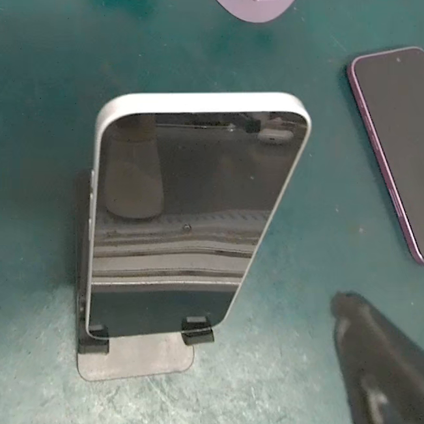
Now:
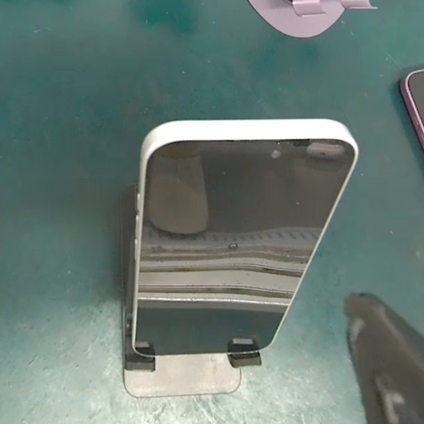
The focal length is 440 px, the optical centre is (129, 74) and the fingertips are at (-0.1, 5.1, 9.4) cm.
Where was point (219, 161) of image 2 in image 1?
[174, 146]
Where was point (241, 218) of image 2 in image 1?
[195, 200]
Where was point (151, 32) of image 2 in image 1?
[108, 14]
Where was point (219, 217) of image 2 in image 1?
[174, 200]
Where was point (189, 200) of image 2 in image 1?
[144, 184]
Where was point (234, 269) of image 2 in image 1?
[188, 252]
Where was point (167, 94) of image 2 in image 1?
[124, 76]
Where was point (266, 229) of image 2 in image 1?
[219, 211]
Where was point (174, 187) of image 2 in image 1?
[130, 173]
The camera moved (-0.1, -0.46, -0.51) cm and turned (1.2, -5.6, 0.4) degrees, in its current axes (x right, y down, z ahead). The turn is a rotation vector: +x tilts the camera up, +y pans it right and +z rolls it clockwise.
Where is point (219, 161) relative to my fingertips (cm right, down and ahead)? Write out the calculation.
Match in image 1: (174, 146)
Lens distortion: small, but non-square pixels can throw off triangulation
Depth ~ 14.3 cm
Right of the camera ~ 2.9 cm
Down from the camera ~ 2.6 cm
From the fingertips = (right, down, depth) - fingertips = (2.9, 2.6, 14.3) - (-0.1, 5.1, 9.4) = (3.0, -2.5, 4.9) cm
Between the fingers? no
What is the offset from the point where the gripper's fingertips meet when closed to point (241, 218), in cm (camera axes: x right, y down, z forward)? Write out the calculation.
Match in image 1: (195, 200)
Lens distortion: small, but non-square pixels can throw off triangulation
Depth ~ 16.0 cm
Right of the camera ~ 4.1 cm
Down from the camera ~ 4.9 cm
From the fingertips = (right, down, depth) - fingertips = (4.1, 4.9, 16.0) - (-0.1, 5.1, 9.4) = (4.2, -0.2, 6.6) cm
Between the fingers? no
